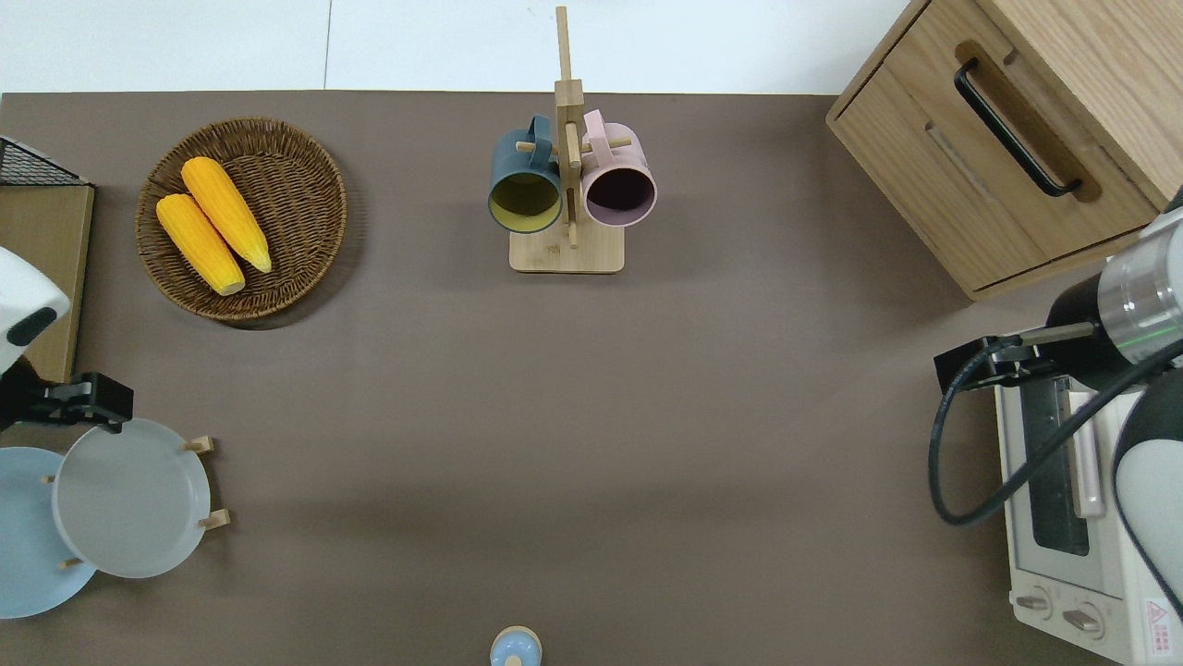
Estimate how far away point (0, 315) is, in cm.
41.4
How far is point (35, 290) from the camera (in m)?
0.431
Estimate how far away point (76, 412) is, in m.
0.525
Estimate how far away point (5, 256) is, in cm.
43.5
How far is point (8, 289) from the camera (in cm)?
42.4
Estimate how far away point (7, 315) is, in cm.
41.6
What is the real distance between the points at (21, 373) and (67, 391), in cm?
3.9
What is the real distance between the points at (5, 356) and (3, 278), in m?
0.052
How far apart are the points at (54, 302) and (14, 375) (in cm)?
6.8
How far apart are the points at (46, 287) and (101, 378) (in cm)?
10.4
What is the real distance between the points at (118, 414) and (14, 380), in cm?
8.8
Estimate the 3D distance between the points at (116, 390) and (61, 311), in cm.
11.1
